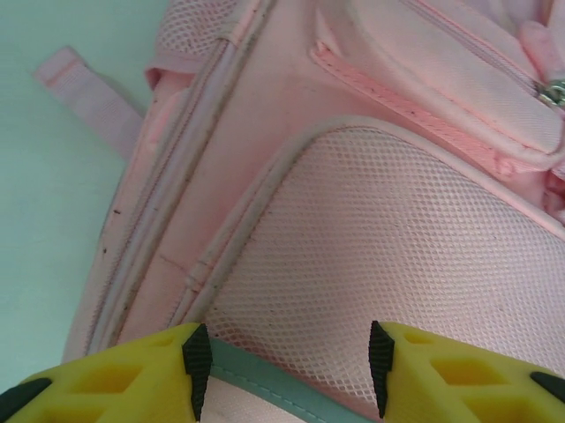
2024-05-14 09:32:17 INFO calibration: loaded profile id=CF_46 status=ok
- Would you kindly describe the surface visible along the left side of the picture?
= A plain, pale green surface
- How far are the pink strap near column 89, row 98 and the spot at pixel column 149, row 359 from each other? In centimetres, please.
= 18.6
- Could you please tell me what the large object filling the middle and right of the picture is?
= It is a pink backpack with mesh pockets.
- Where along the depth axis is the pink strap near column 89, row 98, counting from the camera? In centimetres, please.
= 20.3
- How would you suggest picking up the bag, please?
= Grip a sturdy strap or fabric edge, avoiding the mesh.
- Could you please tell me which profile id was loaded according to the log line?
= CF_46
